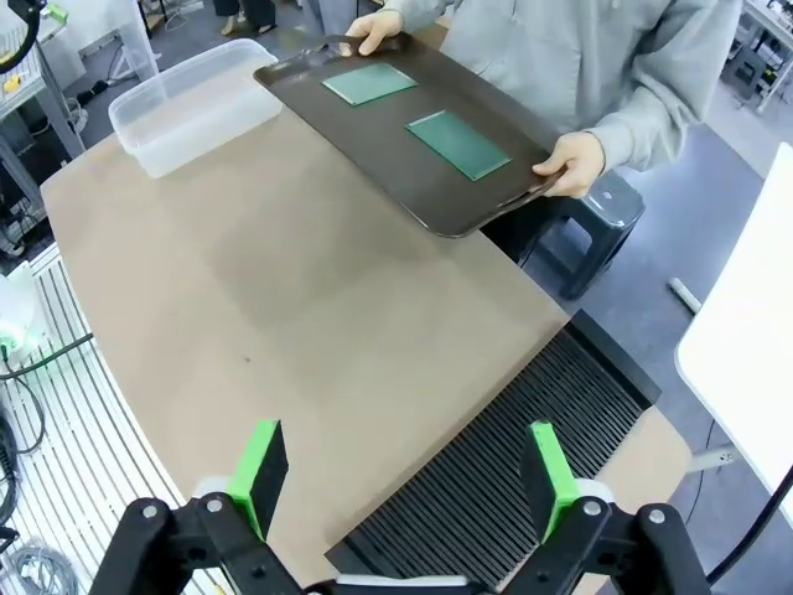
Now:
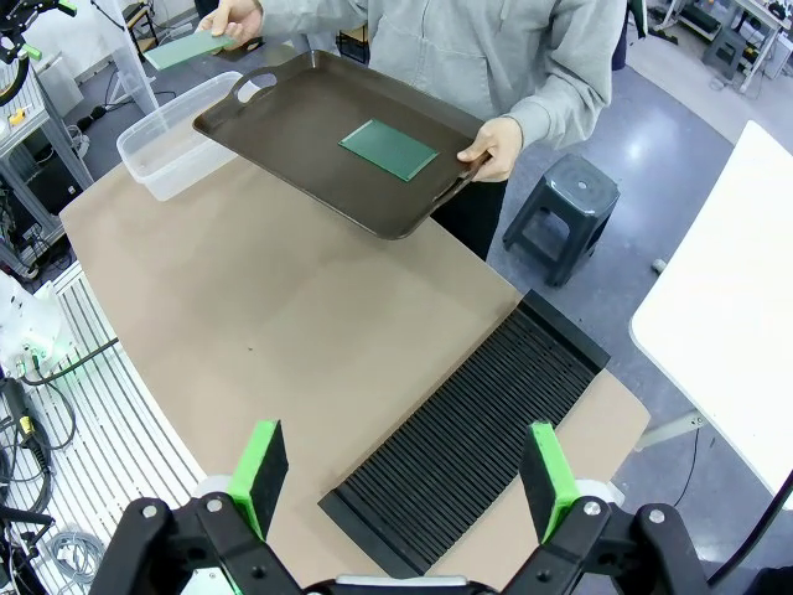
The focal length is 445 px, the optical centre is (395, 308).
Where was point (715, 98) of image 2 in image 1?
[732, 117]
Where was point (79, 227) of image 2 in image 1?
[62, 202]
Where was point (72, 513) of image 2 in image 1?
[38, 527]
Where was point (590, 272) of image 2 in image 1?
[606, 286]
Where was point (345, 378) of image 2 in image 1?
[360, 402]
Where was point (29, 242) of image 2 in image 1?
[16, 217]
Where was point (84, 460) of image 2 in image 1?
[53, 468]
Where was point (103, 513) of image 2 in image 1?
[72, 531]
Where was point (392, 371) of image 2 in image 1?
[417, 396]
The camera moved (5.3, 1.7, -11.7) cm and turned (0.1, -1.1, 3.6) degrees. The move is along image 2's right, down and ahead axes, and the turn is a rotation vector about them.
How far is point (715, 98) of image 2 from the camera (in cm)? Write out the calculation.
In image 1: (732, 117)
Lens distortion: too large to triangulate
Depth ≈ 254.5 cm
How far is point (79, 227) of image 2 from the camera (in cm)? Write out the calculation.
In image 1: (62, 202)
Lens distortion: too large to triangulate
Depth ≈ 81.3 cm
